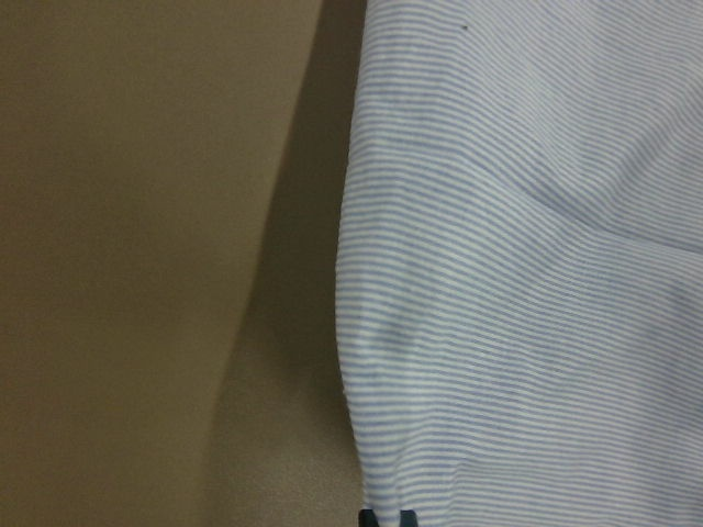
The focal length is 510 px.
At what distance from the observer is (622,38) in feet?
0.71

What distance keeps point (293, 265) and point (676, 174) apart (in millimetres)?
172

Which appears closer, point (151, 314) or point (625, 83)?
point (151, 314)

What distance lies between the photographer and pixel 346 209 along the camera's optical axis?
0.594 feet

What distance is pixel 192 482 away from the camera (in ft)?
0.60

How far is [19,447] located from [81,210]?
0.269 feet

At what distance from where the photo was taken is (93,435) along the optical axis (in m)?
0.17

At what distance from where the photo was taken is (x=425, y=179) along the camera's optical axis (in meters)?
0.19

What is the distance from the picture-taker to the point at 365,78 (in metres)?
0.18

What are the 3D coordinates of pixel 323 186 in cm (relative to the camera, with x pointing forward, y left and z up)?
(19.1, 1.1, 3.0)

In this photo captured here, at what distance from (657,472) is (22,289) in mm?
267

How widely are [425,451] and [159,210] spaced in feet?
0.42

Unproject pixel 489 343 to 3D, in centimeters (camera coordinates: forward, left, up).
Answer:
(20.5, -5.5, -3.1)

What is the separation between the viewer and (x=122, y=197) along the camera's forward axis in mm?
174

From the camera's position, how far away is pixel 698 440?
0.774 ft

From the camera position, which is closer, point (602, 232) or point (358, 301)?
point (358, 301)

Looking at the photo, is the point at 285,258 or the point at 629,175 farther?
the point at 629,175

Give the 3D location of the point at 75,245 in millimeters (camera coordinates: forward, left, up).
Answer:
(171, 93, 7)

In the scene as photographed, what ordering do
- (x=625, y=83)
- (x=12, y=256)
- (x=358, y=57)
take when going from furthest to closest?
(x=625, y=83) > (x=358, y=57) > (x=12, y=256)

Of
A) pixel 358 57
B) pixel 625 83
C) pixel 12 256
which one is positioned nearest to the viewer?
pixel 12 256

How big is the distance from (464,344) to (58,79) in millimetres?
171

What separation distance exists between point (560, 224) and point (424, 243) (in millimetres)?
65

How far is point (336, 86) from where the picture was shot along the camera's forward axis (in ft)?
0.63
